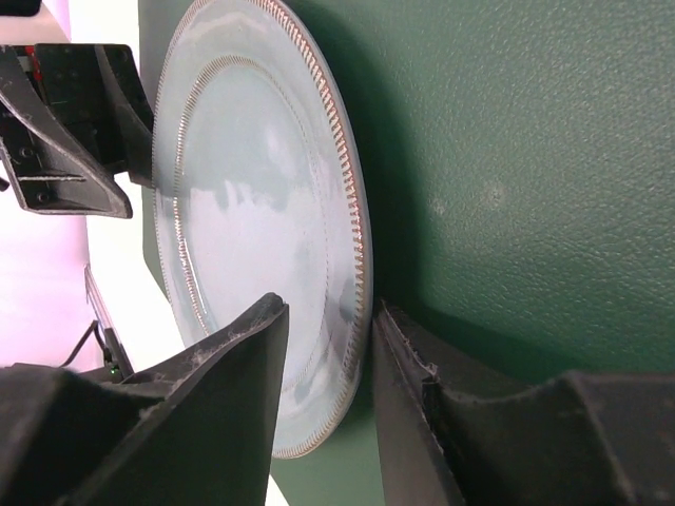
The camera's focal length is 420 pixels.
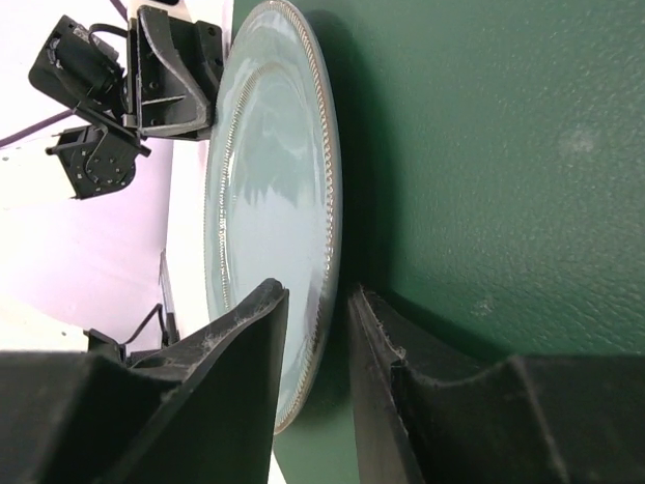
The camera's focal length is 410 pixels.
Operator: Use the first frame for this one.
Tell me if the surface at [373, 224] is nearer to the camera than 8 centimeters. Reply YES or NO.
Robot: NO
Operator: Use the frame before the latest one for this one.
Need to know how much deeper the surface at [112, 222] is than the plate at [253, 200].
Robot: The surface at [112, 222] sits 31.3 centimeters further back.
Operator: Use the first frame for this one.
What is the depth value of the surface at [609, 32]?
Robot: It's roughly 8.5 centimeters from the lens.
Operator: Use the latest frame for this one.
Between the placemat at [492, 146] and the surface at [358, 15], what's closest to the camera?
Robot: The nearer one is the placemat at [492, 146].
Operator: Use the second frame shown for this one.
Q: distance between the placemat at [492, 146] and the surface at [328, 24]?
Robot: roughly 11.3 centimeters
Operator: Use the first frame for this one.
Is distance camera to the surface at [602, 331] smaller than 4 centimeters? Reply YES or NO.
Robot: NO
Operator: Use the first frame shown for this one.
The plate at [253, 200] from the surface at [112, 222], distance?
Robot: Approximately 39.3 centimeters.
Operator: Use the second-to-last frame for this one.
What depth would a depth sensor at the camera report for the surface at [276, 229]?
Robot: Around 19.0 centimeters.
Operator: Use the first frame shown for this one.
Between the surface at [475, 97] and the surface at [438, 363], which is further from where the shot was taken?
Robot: The surface at [475, 97], by depth.
